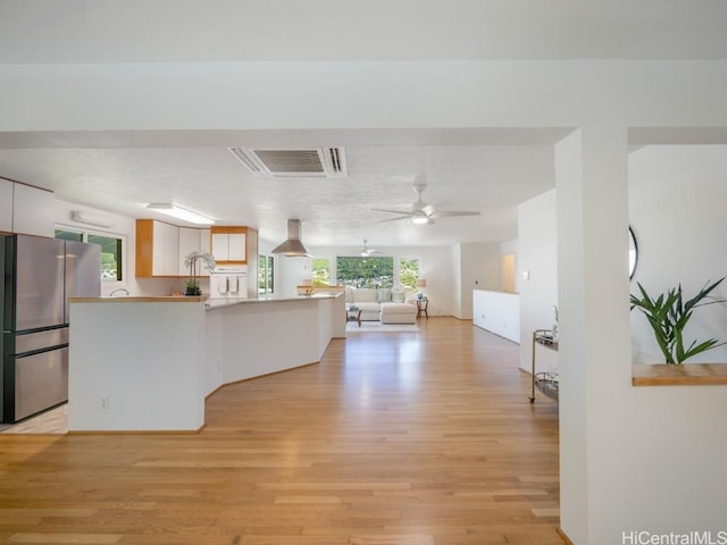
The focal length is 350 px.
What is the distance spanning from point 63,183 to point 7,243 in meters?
0.84

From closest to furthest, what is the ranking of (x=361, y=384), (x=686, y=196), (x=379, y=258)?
(x=686, y=196)
(x=361, y=384)
(x=379, y=258)

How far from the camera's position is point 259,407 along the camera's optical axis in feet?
11.1

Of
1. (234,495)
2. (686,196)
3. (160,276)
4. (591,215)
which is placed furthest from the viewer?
(160,276)

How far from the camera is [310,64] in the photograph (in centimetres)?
166

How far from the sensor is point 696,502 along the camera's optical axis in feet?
5.26

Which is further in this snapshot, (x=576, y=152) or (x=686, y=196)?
(x=686, y=196)

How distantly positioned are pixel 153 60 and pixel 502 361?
521 cm

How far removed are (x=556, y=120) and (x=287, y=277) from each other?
10.6 meters

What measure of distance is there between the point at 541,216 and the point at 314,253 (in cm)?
833

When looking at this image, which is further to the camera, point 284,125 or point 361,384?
point 361,384

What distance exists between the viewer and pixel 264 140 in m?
1.79

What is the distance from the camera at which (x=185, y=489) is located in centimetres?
206

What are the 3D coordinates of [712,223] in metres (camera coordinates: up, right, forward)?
(0.32, 2.28, 2.26)

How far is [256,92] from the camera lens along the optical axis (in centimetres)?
167

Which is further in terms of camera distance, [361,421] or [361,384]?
[361,384]

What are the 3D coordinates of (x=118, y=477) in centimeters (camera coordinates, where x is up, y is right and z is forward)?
(-131, -157, 221)

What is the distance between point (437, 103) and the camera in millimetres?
1654

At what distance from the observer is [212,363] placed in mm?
3752

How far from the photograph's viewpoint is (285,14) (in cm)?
136

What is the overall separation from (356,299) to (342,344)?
4.54 metres

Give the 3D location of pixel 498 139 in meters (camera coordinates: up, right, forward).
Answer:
(0.68, 0.69, 1.76)

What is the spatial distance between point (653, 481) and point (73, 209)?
246 inches
